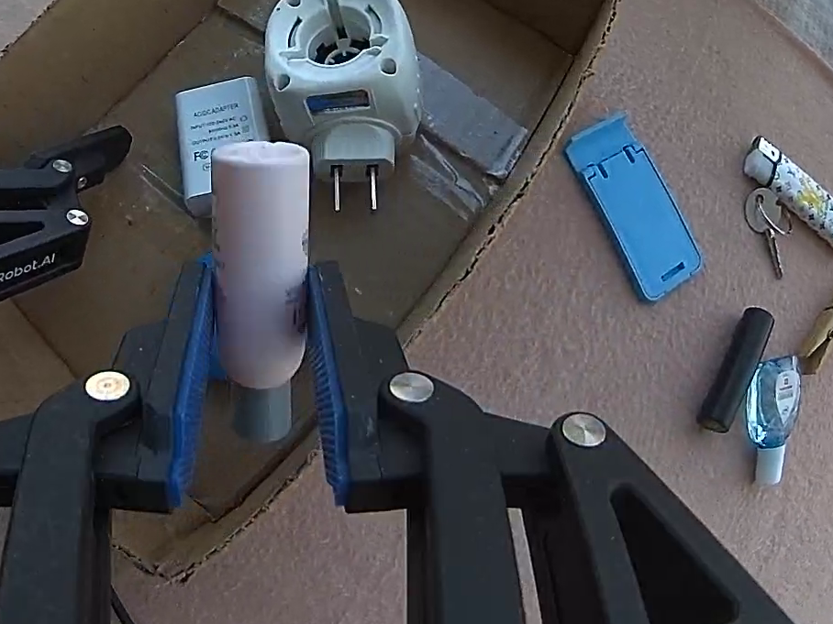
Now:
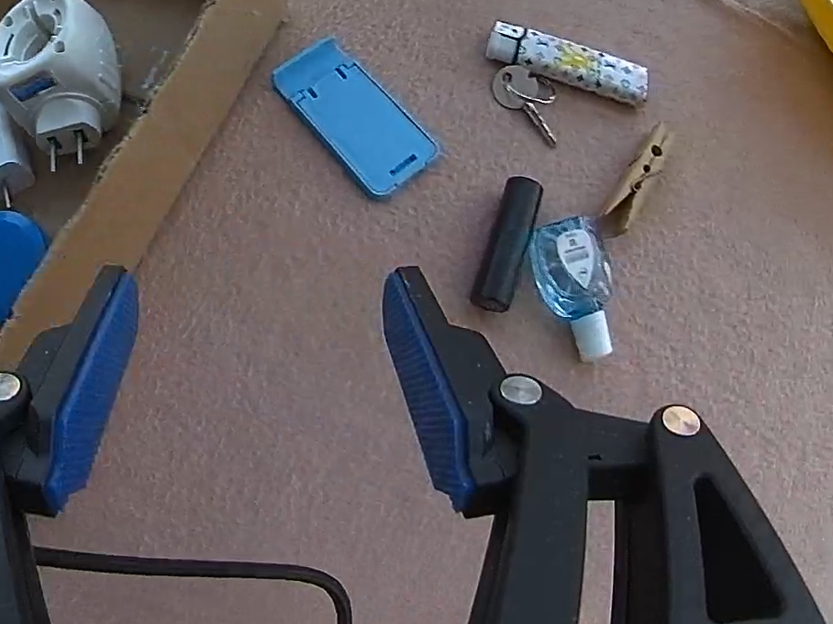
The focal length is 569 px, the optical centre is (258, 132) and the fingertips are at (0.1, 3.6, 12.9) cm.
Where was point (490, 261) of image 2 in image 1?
[723, 385]
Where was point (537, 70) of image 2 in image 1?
[783, 199]
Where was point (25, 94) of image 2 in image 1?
[320, 108]
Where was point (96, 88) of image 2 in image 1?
[406, 119]
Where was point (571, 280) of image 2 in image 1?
[776, 414]
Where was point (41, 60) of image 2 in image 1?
[359, 76]
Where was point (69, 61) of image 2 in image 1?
[394, 86]
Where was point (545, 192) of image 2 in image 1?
[773, 326]
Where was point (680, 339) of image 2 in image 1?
[816, 474]
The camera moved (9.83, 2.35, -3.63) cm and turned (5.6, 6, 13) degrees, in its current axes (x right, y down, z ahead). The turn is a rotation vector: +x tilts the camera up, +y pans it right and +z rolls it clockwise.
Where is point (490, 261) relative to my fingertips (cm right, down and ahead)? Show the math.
Same point in image 1: (723, 385)
Lens distortion: too large to triangulate
Depth by eye ≈ 19.2 cm
Right of the camera ≈ 8.5 cm
Down from the camera ≈ 4.7 cm
Offset = (right, down, depth) − fingertips = (8.5, 4.7, 19.2) − (0.1, 3.6, 12.9) = (8.4, 1.1, 6.3) cm
Would the fingertips close on that exact spot? no
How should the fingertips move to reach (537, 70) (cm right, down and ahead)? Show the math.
Same point in image 1: (783, 199)
Lens distortion: too large to triangulate
Depth by eye ≈ 23.6 cm
Right of the camera ≈ 12.7 cm
Down from the camera ≈ -2.8 cm
Offset = (right, down, depth) − fingertips = (12.7, -2.8, 23.6) − (0.1, 3.6, 12.9) = (12.6, -6.4, 10.7) cm
Would the fingertips close on that exact spot? no
